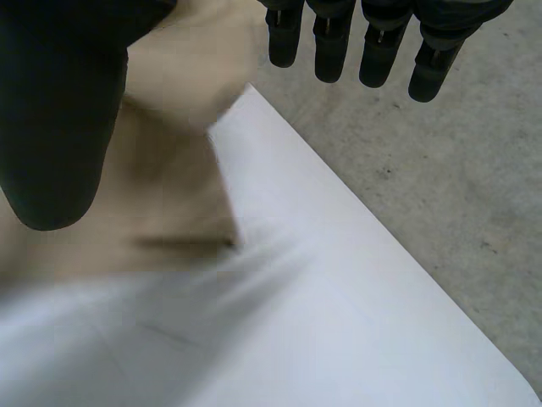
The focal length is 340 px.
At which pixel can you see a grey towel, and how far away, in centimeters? I don't see the grey towel anywhere in the frame.
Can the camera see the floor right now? Yep
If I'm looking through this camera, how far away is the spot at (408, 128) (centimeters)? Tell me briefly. Looks like 59.0 cm.
